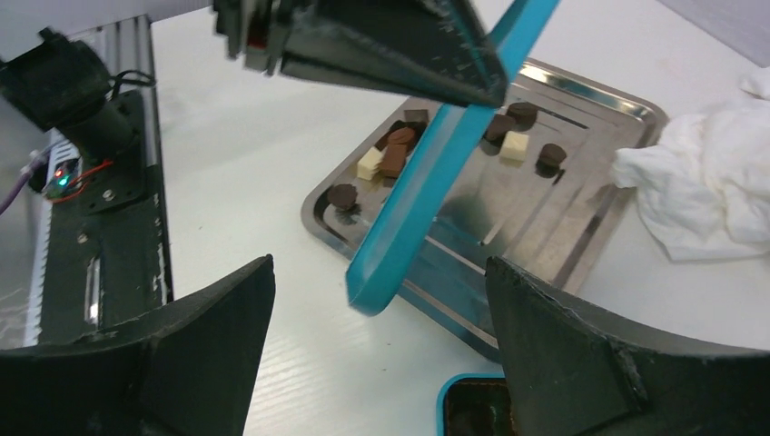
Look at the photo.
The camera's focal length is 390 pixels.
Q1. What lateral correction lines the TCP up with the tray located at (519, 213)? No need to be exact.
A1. Centering the tool tip on the tray located at (519, 213) calls for a sideways translation of 13 cm right.

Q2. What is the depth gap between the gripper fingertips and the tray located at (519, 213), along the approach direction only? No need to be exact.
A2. Only counting the approach direction, the tray located at (519, 213) is forward of the fingertip plane by 16 cm.

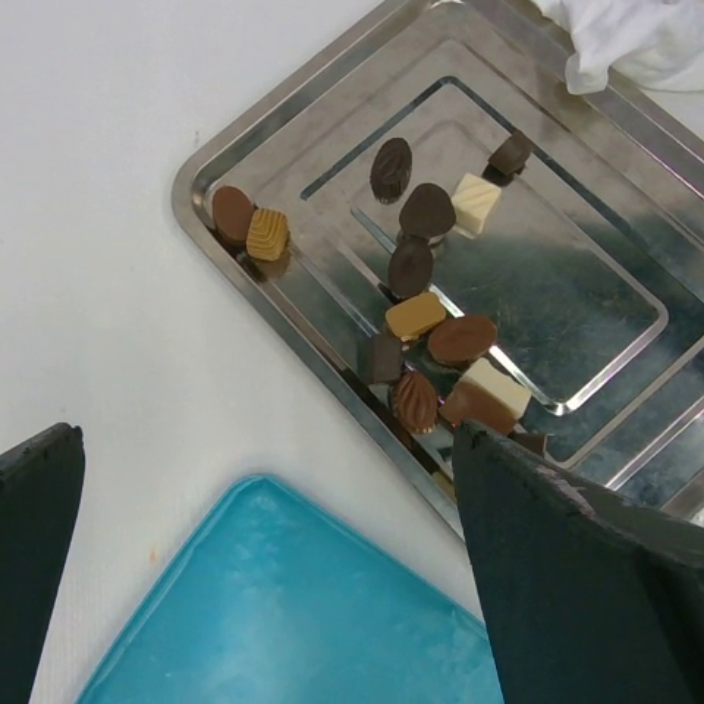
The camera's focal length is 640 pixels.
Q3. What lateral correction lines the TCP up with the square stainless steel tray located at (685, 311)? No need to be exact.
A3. Centering the tool tip on the square stainless steel tray located at (685, 311) calls for a sideways translation of 23 cm right.

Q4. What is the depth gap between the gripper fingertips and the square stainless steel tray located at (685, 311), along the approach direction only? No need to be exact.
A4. Only counting the approach direction, the square stainless steel tray located at (685, 311) is forward of the fingertip plane by 16 cm.

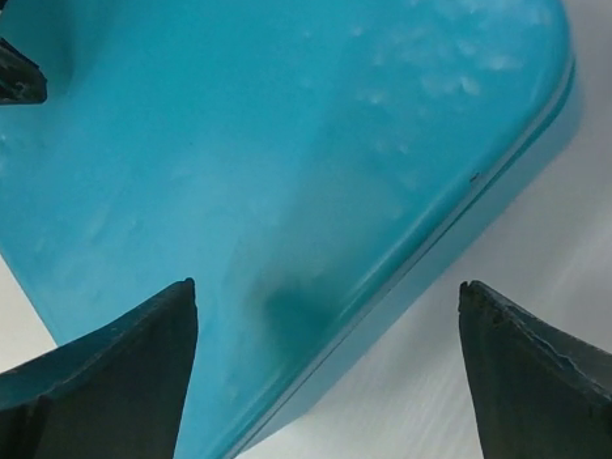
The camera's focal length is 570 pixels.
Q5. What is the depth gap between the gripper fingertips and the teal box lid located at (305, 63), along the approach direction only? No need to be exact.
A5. Only counting the approach direction, the teal box lid located at (305, 63) is forward of the fingertip plane by 5 cm.

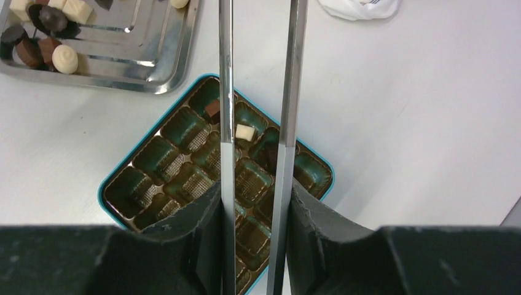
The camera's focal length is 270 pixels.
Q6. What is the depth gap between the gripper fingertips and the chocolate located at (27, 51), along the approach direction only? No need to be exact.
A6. Only counting the approach direction, the chocolate located at (27, 51) is forward of the fingertip plane by 23 cm.

